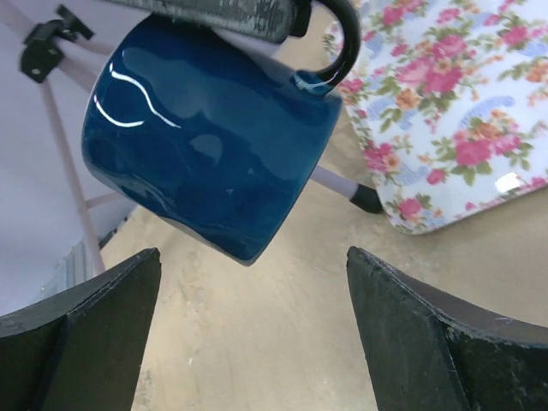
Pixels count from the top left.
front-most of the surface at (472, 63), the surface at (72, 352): the surface at (72, 352)
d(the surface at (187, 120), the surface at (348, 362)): 0.22m
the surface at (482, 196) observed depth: 0.27m
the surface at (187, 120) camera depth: 0.14m
